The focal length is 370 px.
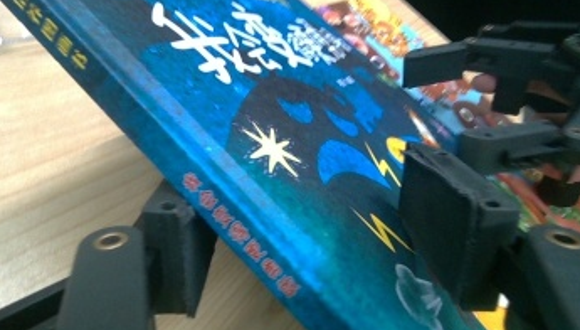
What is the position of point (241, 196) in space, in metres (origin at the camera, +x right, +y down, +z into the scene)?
(-0.009, 0.006, 0.068)

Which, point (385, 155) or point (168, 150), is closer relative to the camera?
point (168, 150)

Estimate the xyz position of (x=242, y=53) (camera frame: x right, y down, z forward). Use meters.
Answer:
(-0.017, -0.040, 0.128)

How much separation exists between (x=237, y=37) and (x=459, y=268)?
109 mm

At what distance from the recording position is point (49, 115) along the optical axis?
0.193 metres

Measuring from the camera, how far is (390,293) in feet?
0.259

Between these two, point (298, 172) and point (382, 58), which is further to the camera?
point (382, 58)

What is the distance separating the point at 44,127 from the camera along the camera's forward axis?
0.618ft

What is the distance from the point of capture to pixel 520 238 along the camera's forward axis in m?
0.073

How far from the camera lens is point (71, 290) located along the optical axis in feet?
0.176

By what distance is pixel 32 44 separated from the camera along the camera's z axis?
8.35 inches

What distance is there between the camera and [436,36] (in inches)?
19.47

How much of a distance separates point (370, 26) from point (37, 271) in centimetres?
28.4

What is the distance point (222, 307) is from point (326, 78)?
4.87 inches

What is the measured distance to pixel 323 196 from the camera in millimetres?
88

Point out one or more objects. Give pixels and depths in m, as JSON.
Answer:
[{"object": "cover", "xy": [269, 118], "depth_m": 0.097}]

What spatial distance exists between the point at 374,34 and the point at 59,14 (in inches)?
10.40

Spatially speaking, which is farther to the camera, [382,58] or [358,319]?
[382,58]
